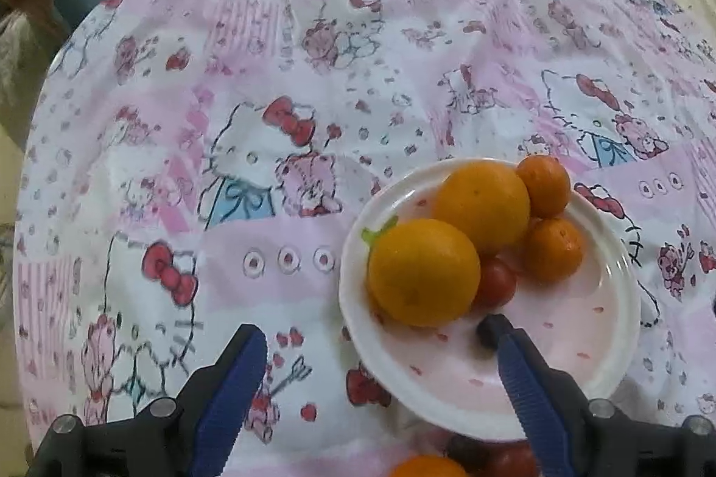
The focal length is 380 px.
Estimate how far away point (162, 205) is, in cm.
23.4
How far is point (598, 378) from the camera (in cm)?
18.5
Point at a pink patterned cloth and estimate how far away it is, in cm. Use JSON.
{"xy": [221, 117], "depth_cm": 29.8}
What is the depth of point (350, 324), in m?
0.20
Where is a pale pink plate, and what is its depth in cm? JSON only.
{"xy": [583, 323], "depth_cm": 22.2}
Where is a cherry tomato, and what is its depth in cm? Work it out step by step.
Pixel: (498, 282)
Endpoints: (492, 308), (501, 260)
Size in pixels = √((501 - 492)² + (308 - 260)²) = 49 px
Physical size ≈ 3.0 cm
Depth = focal length × physical size / size in pixels = 380 × 3.0 / 49 = 23.3 cm
